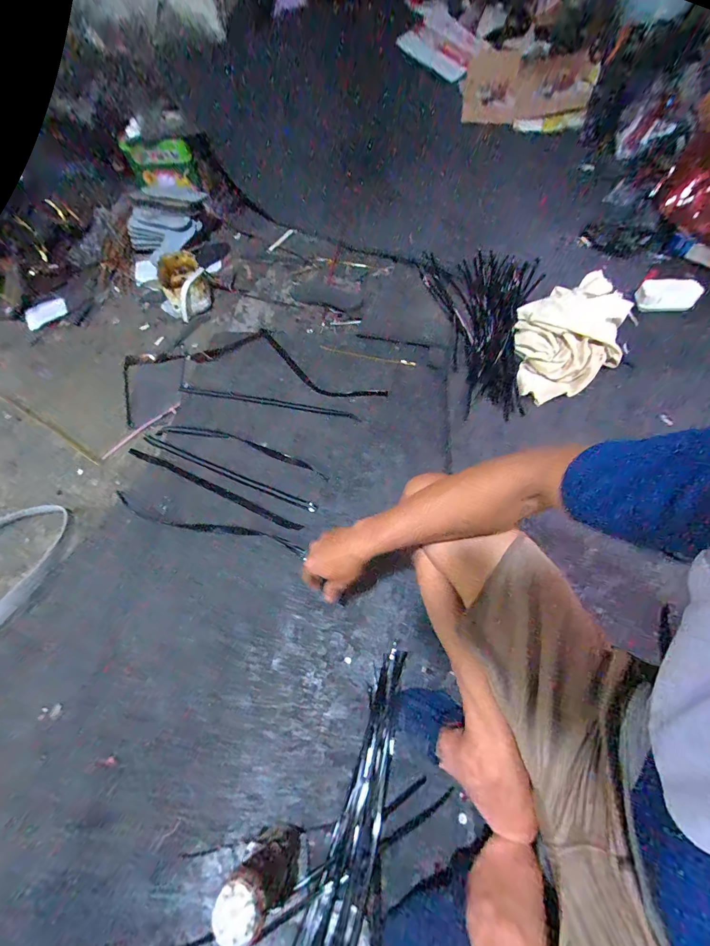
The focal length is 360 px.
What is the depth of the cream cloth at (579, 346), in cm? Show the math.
Edge pixels: (600, 270), (536, 405)
Physical size ≈ 36.0 cm
Apparent size = √((600 - 536)² + (405 - 270)²) = 149 px
Distance from the camera = focal length · physical size / apparent size = 360 · 36.0 / 149 = 87.0 cm
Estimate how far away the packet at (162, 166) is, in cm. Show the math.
Edge pixels: (120, 139), (205, 198)
Physical size ≈ 38.1 cm
Apparent size = √((205 - 120)² + (198 - 139)²) = 103 px
Distance from the camera = focal length · physical size / apparent size = 360 · 38.1 / 103 = 133.2 cm
